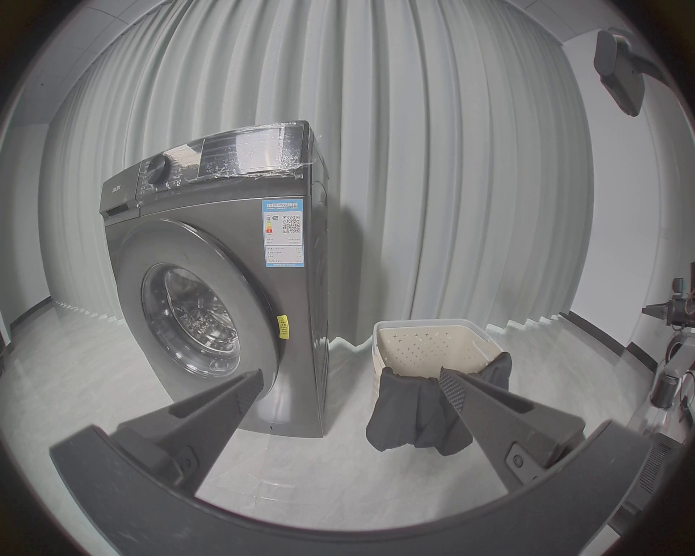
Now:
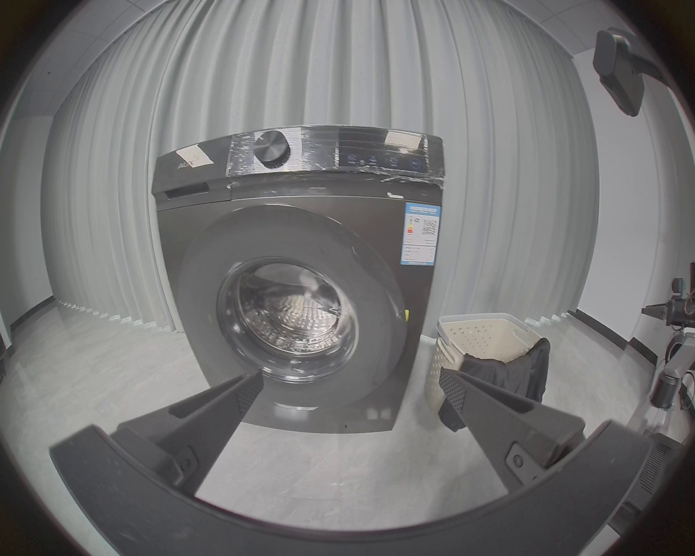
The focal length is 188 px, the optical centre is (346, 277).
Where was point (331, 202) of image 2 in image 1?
[198, 210]
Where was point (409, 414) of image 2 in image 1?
[348, 424]
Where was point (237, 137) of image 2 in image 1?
[143, 163]
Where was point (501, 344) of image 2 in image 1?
[461, 353]
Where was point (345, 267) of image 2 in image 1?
[207, 271]
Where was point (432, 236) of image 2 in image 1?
[296, 233]
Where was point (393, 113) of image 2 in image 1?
[343, 107]
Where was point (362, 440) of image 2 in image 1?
[292, 444]
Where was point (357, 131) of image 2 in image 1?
[218, 138]
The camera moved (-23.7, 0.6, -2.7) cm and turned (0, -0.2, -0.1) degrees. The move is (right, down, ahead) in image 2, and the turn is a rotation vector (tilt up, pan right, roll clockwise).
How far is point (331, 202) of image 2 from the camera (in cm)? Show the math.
In image 1: (198, 210)
Lens distortion: too large to triangulate
Depth by eye ≈ 29.9 cm
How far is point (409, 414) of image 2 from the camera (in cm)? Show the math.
In image 1: (348, 424)
Lens distortion: too large to triangulate
Depth by eye ≈ 61.2 cm
